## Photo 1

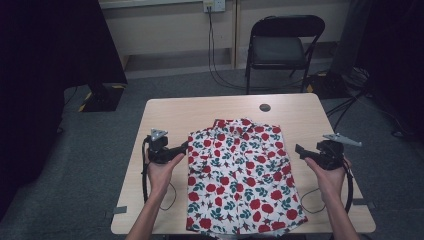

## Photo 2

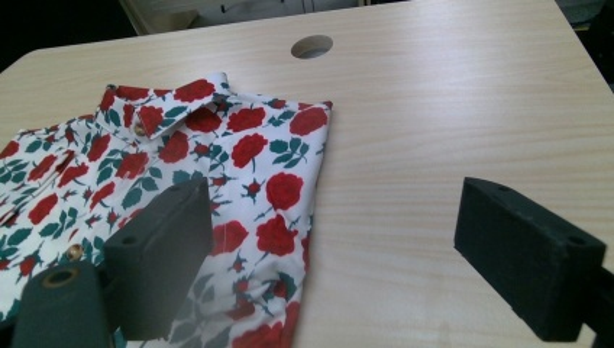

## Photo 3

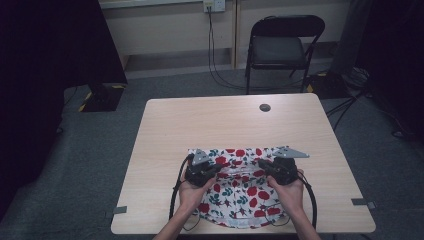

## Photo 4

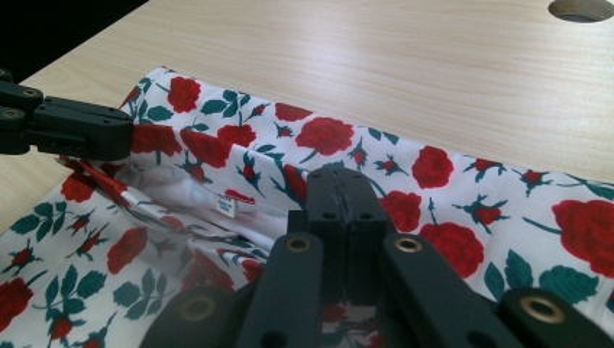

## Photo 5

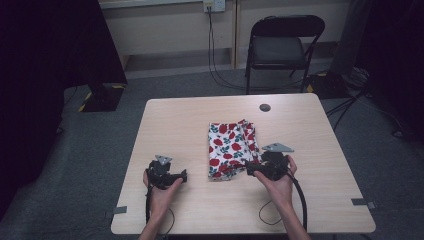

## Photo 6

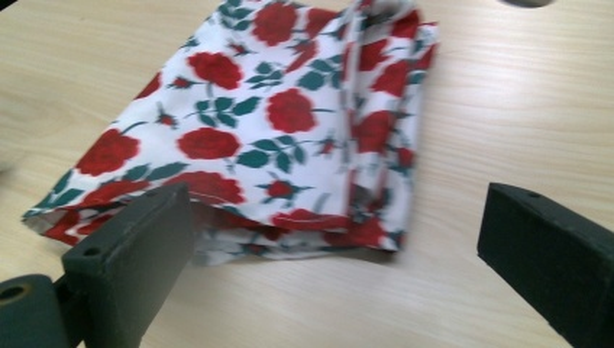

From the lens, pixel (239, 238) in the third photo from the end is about 7.4 in away.
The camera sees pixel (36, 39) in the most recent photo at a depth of 12.7 in.
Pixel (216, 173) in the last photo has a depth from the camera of 7.2 in.
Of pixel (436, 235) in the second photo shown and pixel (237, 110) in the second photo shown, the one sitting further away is pixel (237, 110) in the second photo shown.
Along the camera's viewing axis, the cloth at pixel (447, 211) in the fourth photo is 6.9 in out.
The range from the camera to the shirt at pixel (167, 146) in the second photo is 11.4 in.
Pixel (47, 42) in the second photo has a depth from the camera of 42.1 in.
